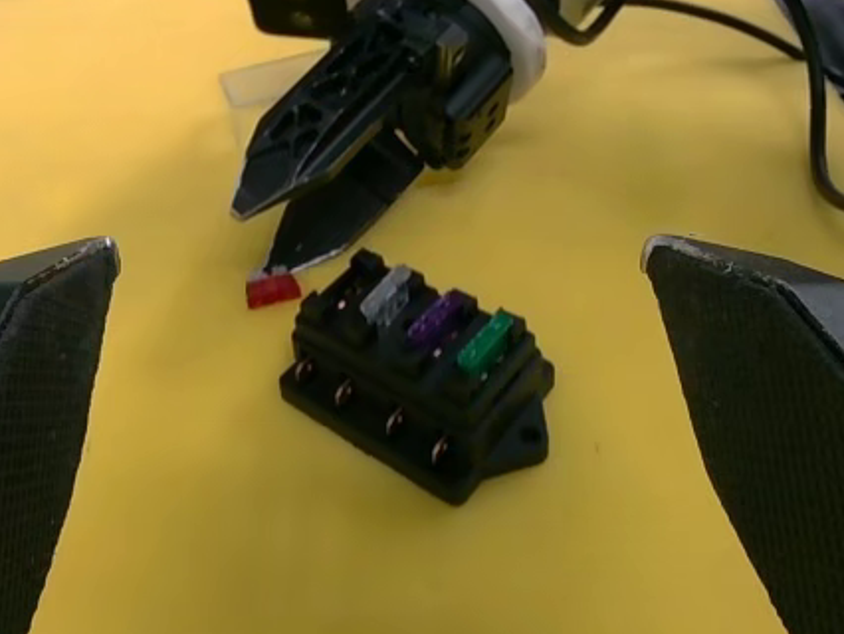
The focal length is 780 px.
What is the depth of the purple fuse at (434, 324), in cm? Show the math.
True span ≈ 1.9 cm
Edges: (412, 347), (464, 295)
Span in pixels = √((464 - 412)² + (347 - 295)²) = 74 px
Distance from the camera = focal length · true span / span in pixels = 780 · 1.9 / 74 = 20.0 cm
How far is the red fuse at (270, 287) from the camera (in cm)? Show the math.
True span ≈ 1.5 cm
Edges: (247, 292), (295, 282)
Span in pixels = √((295 - 247)² + (292 - 282)²) = 49 px
Distance from the camera = focal length · true span / span in pixels = 780 · 1.5 / 49 = 23.9 cm
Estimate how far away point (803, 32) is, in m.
0.266
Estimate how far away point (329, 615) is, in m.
0.163
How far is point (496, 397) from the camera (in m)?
0.180
